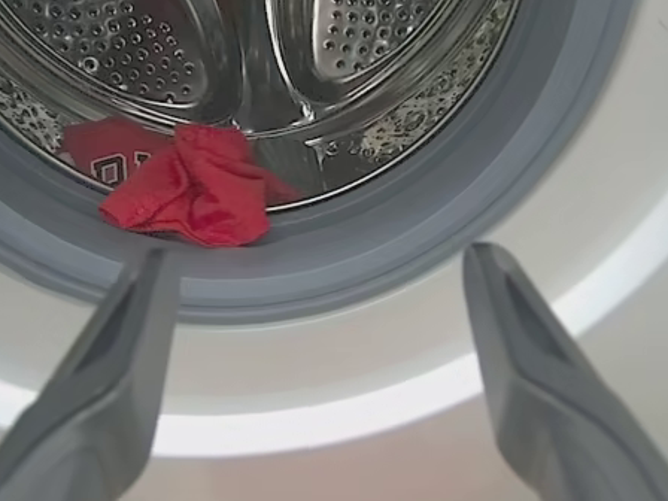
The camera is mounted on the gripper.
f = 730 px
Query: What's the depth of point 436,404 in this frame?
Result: 0.412m or so.
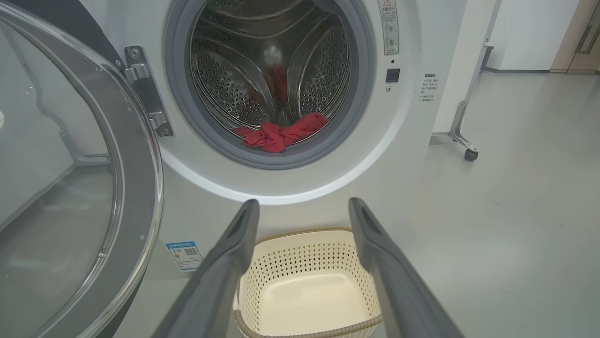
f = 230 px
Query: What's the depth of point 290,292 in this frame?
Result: 0.538m or so.
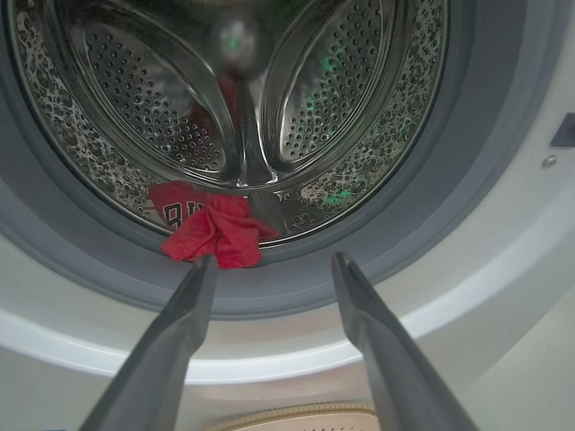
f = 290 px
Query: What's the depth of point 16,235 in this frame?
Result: 0.172m or so.
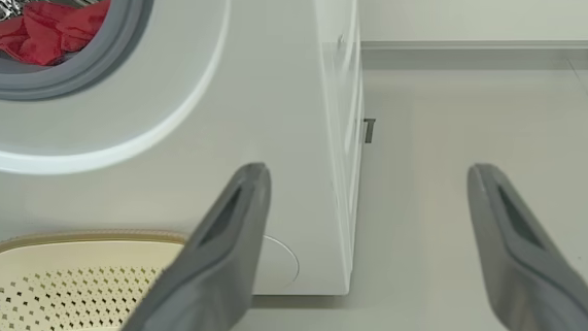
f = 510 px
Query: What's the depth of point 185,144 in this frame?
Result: 0.502m or so.
